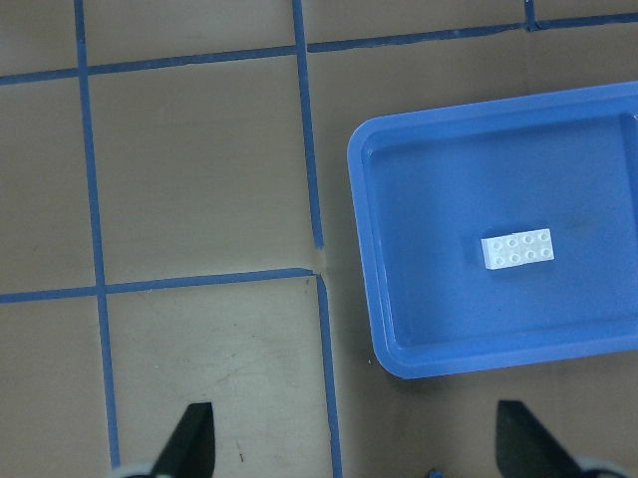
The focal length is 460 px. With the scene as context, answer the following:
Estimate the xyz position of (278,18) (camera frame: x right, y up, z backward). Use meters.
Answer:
(-0.046, 0.241, -0.499)

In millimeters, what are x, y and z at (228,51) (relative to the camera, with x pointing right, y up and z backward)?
(-100, 206, -500)

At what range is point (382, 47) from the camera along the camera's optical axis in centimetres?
49.5

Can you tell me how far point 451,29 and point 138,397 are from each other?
520 millimetres

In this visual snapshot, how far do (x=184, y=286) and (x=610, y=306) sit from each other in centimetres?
45.3

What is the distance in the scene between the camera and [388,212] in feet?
1.615

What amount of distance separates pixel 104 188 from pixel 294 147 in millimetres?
212

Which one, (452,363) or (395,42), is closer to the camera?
(452,363)

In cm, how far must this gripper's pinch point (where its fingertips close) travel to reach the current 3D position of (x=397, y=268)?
34.0

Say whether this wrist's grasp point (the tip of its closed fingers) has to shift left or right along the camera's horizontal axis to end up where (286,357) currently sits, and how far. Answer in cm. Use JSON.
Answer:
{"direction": "left", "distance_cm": 5.0}

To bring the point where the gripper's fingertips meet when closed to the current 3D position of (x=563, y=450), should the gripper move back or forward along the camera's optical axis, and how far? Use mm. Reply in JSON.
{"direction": "back", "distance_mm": 46}

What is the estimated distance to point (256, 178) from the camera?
0.498 meters

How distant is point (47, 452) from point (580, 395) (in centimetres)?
57.7

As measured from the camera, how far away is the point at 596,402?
487 millimetres

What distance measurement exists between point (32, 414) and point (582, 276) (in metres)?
0.611

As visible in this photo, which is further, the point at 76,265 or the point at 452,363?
the point at 76,265

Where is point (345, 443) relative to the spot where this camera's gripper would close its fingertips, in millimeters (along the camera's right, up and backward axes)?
(13, -159, -334)

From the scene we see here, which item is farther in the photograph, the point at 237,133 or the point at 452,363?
the point at 237,133

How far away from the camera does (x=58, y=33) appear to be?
50.5 cm

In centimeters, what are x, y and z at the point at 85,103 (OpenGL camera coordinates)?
(-25.8, 15.1, -50.4)

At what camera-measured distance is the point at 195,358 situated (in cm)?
49.9

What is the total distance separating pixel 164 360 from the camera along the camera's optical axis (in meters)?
0.499

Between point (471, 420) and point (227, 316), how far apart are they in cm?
28.2

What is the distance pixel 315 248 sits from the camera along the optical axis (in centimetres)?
49.6

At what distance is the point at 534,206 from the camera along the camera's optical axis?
48.9 centimetres
